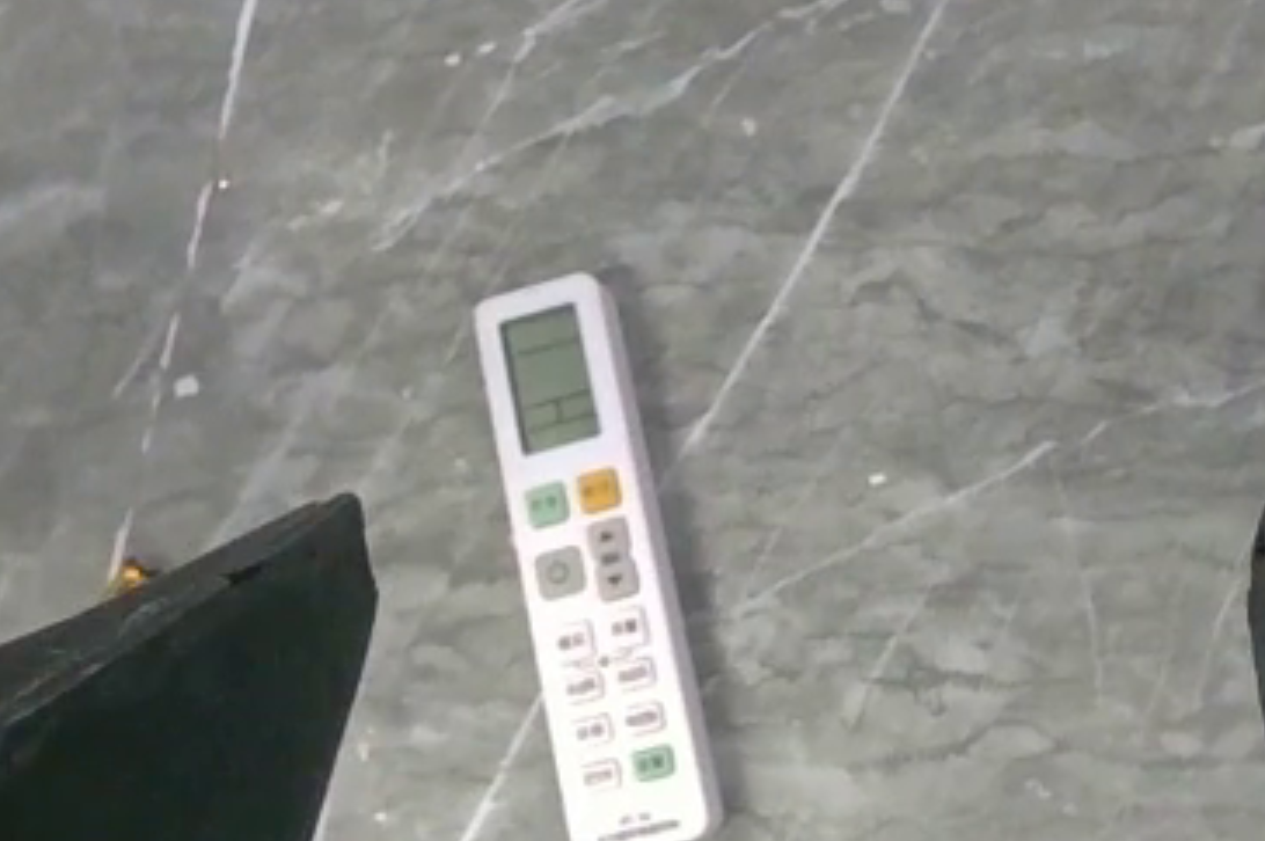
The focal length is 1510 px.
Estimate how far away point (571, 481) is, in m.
0.389
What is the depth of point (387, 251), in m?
0.434
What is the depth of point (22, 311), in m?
0.446
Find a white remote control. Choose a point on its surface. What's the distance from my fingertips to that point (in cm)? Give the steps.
Where the fingertips would meet: pixel (799, 540), depth ≈ 14.9 cm
White remote control: pixel (568, 443), depth ≈ 39.2 cm
Ahead = object depth - fingertip depth = 39.2 - 14.9 = 24.3 cm
Right of the fingertips ≈ -6.9 cm
Down from the fingertips ≈ 0.5 cm
Straight-line distance = √(ahead² + right² + down²) = √(24.3² + (-6.9)² + 0.5²) = 25.3 cm
